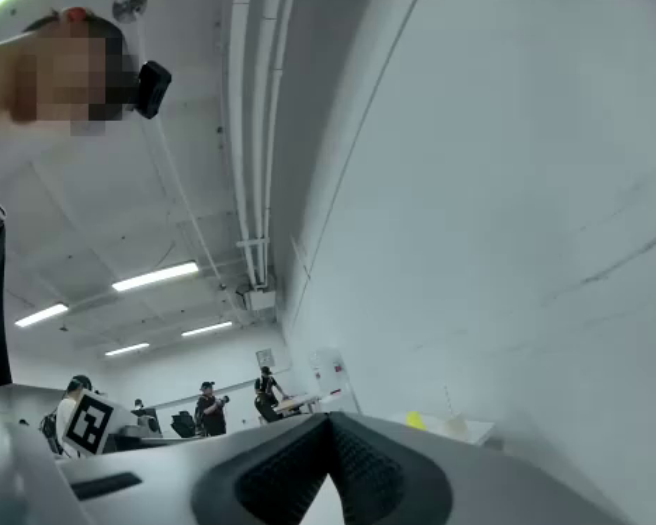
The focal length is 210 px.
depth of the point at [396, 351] 41.6 in.
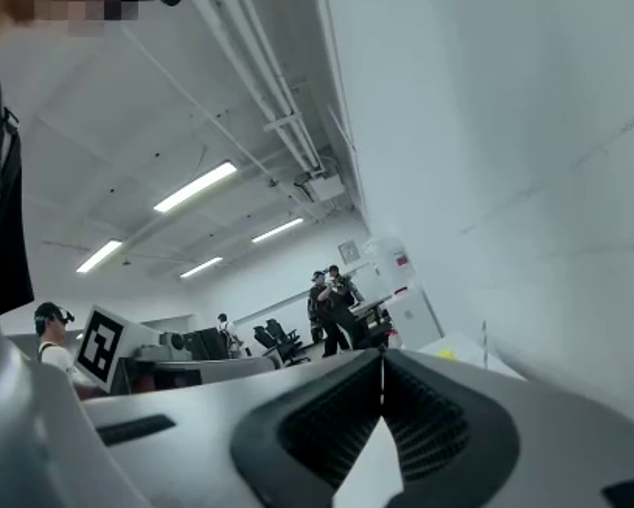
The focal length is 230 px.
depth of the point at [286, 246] 211.0 in.
